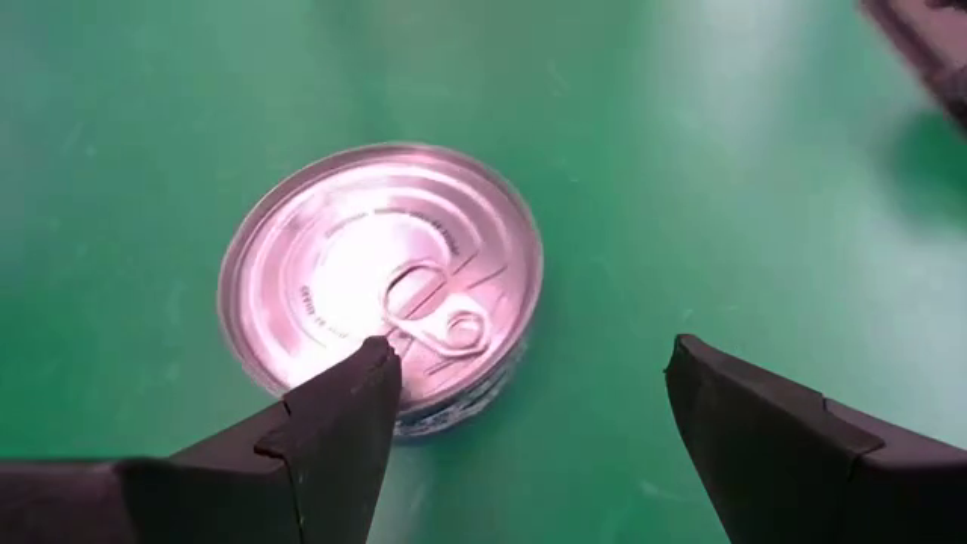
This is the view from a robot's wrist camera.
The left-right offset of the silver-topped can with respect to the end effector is 3.8 cm left.
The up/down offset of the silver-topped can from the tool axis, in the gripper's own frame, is 1.8 cm up.
